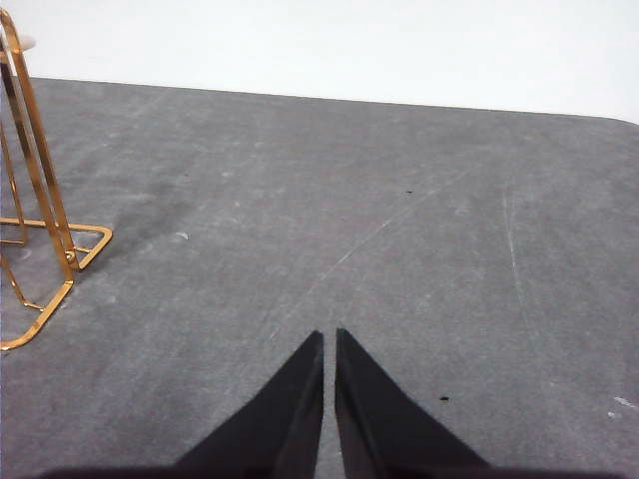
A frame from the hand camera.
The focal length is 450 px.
hey which is further back, point 82,91 or point 524,353
Answer: Point 82,91
hey which is further back, point 53,366 or point 553,310
Answer: Point 553,310
hey which is further back, point 407,223 or point 620,462
Answer: Point 407,223
Find the real distance, not the image one, between point 524,353 and point 553,310.
Answer: 55 millimeters
